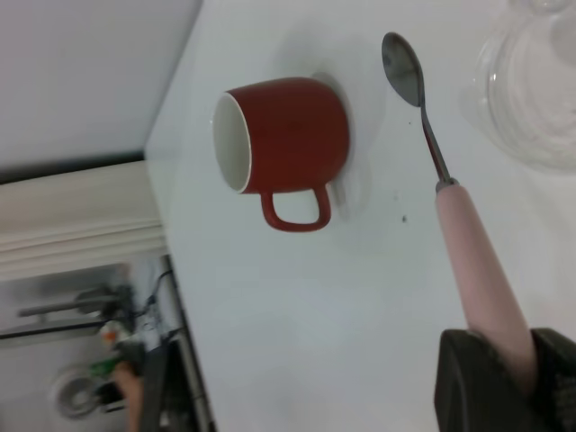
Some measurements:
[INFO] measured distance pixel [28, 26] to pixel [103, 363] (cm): 205
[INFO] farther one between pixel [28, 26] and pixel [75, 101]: pixel [75, 101]
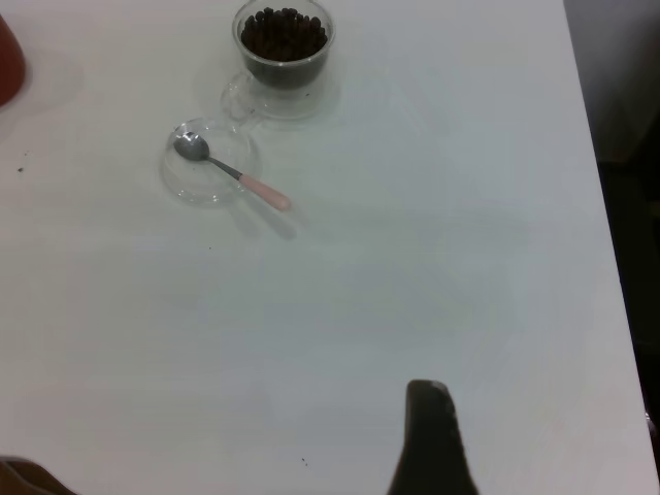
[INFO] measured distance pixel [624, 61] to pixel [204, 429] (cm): 73
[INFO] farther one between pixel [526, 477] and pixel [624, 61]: pixel [624, 61]
